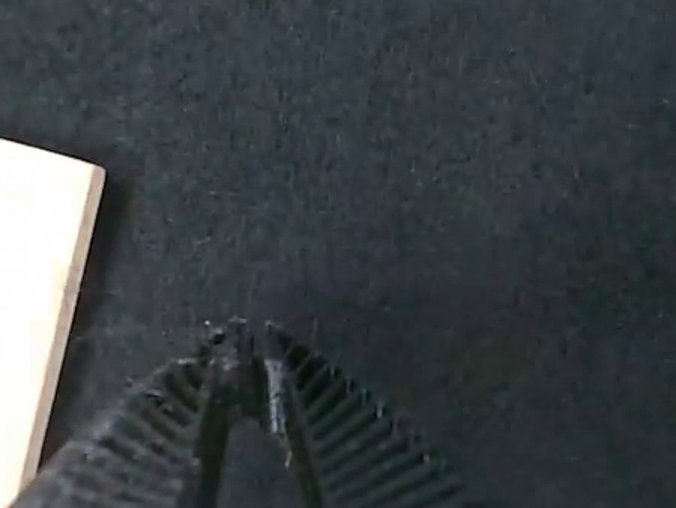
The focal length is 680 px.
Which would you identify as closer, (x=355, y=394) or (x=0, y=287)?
(x=355, y=394)

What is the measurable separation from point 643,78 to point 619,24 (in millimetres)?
12

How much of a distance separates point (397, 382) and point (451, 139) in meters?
0.051

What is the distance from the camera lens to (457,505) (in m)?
0.088

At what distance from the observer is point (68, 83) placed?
0.129m

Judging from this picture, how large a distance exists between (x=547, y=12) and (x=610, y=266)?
52 mm

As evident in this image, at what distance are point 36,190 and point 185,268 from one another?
3.2 centimetres

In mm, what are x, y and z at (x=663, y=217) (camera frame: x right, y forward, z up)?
(66, 143, 8)

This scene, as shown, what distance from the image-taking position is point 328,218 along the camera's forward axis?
13.6cm

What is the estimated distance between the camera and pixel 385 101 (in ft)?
0.443

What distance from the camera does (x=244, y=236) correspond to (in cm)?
13.5

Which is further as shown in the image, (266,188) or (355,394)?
(266,188)

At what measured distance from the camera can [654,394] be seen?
5.76 inches

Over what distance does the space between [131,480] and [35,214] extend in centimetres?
6.3

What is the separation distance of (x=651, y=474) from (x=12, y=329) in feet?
0.440

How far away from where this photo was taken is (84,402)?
0.136 metres

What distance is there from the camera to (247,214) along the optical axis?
135 mm

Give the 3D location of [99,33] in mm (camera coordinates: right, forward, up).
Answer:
(-45, 129, 42)

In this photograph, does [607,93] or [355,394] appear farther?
[607,93]

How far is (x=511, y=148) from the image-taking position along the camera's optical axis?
13.8 cm

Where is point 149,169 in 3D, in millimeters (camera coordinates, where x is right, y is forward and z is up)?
(-37, 132, 17)
